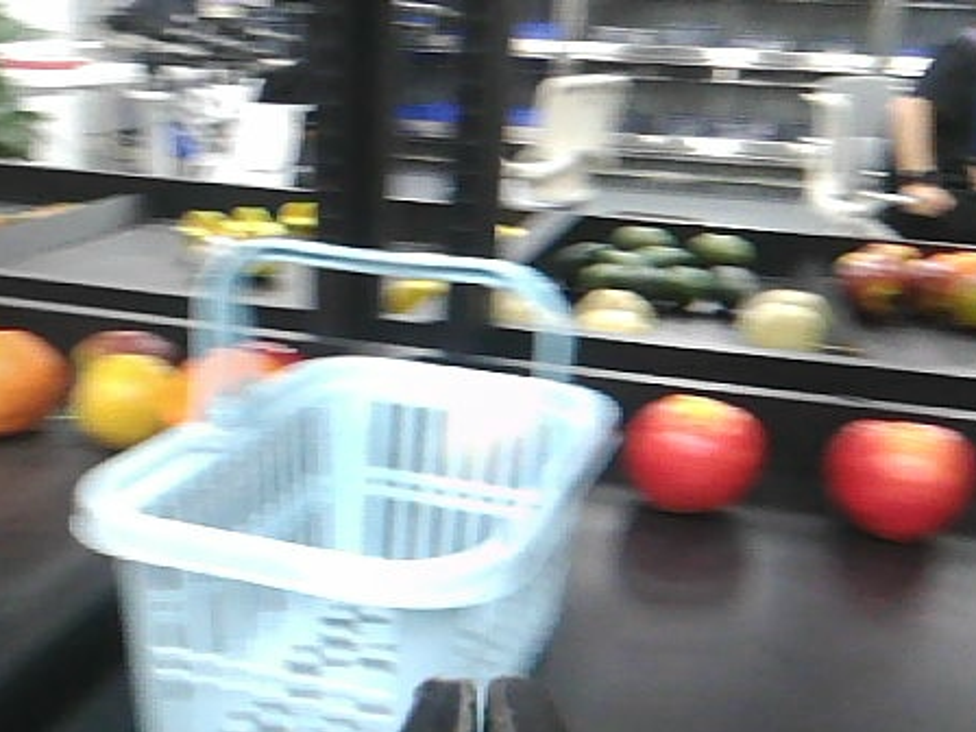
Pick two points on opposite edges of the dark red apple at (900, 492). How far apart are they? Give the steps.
True size ≈ 9.0 cm
Edges: (897, 539), (905, 421)
Apparent size = √((905 − 897)² + (539 − 421)²) = 118 px
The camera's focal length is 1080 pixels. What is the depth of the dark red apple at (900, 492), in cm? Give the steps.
Depth = focal length × true size / apparent size = 1080 × 9.0 / 118 = 82.4 cm
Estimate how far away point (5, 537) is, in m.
0.77
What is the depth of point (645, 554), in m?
0.79
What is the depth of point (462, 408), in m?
0.67
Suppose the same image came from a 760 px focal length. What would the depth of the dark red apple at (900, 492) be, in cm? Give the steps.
Depth = focal length × true size / apparent size = 760 × 9.0 / 118 = 58.0 cm
